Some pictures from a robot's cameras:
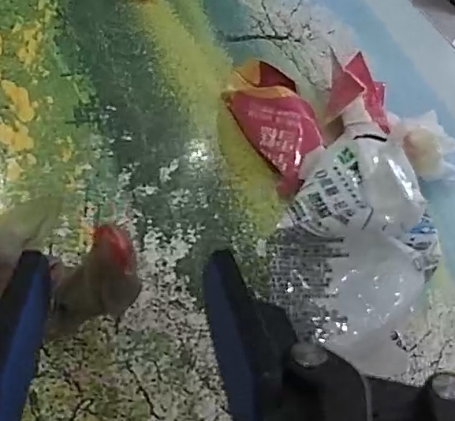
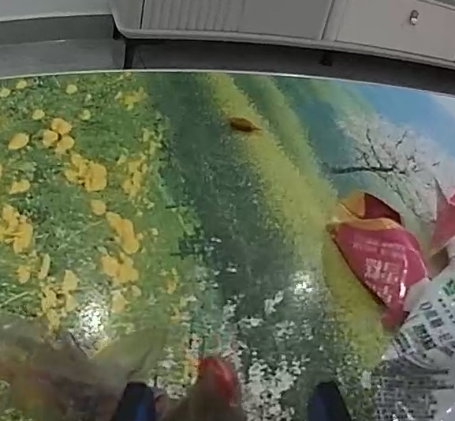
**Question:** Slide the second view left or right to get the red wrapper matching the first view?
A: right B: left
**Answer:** B: left

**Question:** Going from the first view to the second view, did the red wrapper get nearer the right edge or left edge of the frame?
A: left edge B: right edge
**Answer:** B: right edge

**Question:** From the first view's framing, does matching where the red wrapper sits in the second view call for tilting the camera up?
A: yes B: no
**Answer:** A: yes

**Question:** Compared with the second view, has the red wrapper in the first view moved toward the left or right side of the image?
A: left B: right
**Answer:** A: left

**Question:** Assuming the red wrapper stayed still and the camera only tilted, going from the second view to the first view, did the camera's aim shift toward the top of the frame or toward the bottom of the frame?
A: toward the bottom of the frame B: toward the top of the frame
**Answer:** A: toward the bottom of the frame

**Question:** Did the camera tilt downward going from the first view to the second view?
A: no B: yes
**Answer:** A: no

